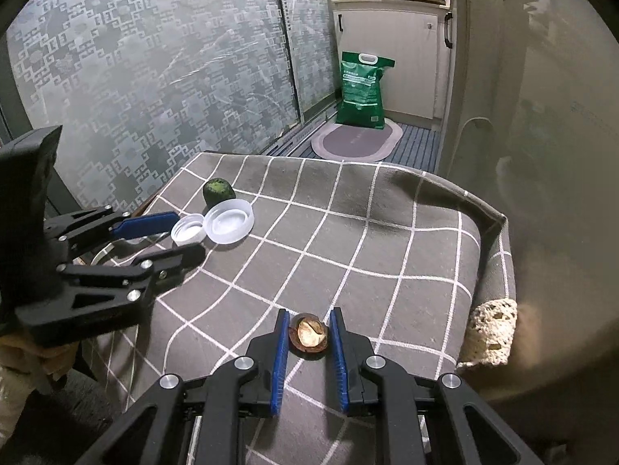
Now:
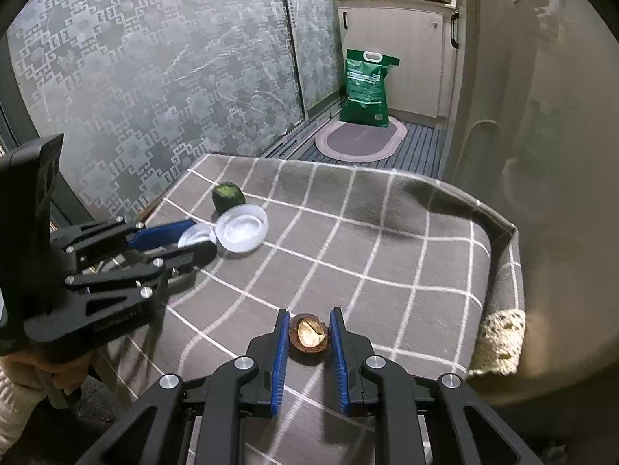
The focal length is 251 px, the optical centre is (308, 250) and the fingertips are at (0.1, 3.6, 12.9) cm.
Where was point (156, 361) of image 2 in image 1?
[150, 357]
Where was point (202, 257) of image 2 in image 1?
[190, 259]
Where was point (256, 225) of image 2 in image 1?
[243, 218]
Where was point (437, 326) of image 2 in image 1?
[424, 315]
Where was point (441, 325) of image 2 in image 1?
[427, 315]
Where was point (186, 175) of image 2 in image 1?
[179, 173]
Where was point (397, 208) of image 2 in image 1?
[384, 200]
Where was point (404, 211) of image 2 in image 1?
[391, 203]
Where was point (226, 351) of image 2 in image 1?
[220, 346]
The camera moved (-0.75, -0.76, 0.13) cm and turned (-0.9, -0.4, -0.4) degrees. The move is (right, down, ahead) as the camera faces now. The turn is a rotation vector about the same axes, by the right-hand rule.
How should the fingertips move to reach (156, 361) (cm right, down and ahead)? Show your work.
Same point in image 1: (150, 357)
Lens distortion: too large to triangulate
Depth by eye ≈ 12.1 cm
Right of the camera ≈ -9.3 cm
Down from the camera ≈ 6.8 cm
From the fingertips = (right, down, depth) - fingertips = (-9.3, 6.8, 12.1) - (0.1, 3.6, 12.9) = (-9.4, 3.2, -0.8) cm
Between the fingers? no
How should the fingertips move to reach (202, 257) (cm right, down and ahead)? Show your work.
Same point in image 1: (190, 259)
Lens distortion: small
Without the rotation = (190, 259) rotated by (0.9, 0.4, 0.4) degrees = (192, 254)
Shift in x = 192 - 202 = -10 px
Pixels from centre = 192 - 308 = -116 px
Depth = (focal length · move right - pixels from centre · move ahead) / shift = (251 · (-0.75) - (-116) · 0.13) / (-10) = (-188.25 - (-15.08)) / (-10) = -173.17 / (-10) = 17.3 cm
Right of the camera ≈ -7.9 cm
Down from the camera ≈ 0.5 cm
From the fingertips = (right, down, depth) - fingertips = (-7.9, 0.5, 17.3) - (0.1, 3.6, 12.9) = (-8.0, -3.1, 4.4) cm
Between the fingers? no
